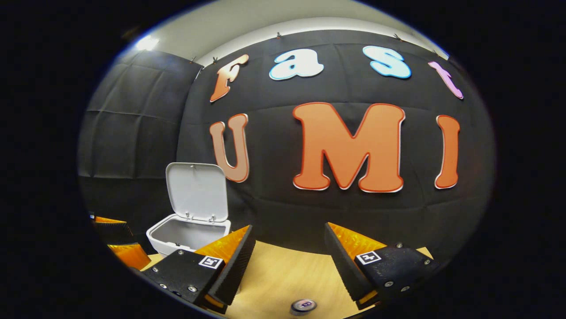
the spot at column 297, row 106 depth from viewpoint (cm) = 43.9
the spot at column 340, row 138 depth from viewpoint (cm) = 38.8
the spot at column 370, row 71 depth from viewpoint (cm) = 32.7
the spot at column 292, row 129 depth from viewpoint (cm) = 45.5
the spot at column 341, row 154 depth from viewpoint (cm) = 39.0
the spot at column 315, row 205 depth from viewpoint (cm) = 44.3
